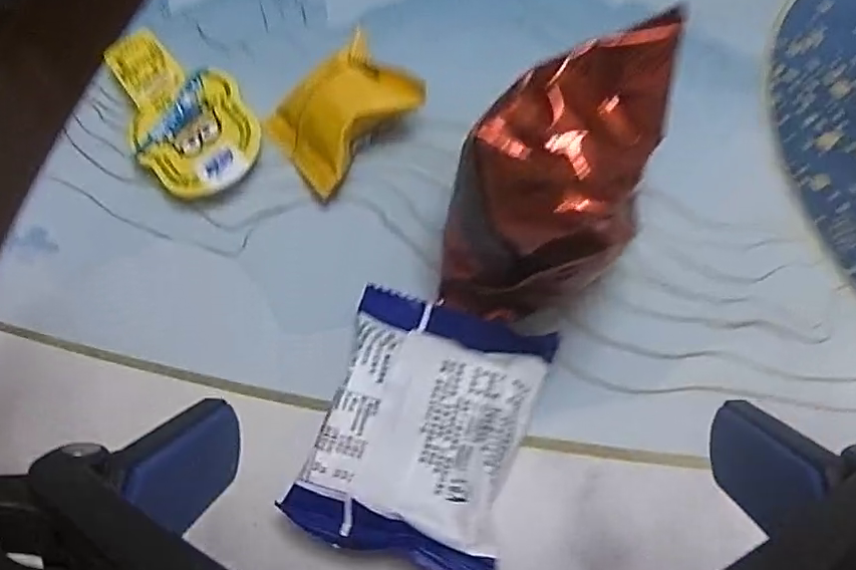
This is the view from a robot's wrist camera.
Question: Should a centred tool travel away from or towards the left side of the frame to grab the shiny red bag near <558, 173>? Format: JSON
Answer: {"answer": "away from"}

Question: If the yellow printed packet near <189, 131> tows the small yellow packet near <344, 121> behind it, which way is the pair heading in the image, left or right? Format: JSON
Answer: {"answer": "left"}

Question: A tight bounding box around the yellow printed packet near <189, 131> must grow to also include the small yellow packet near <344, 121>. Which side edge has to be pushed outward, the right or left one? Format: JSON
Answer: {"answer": "right"}

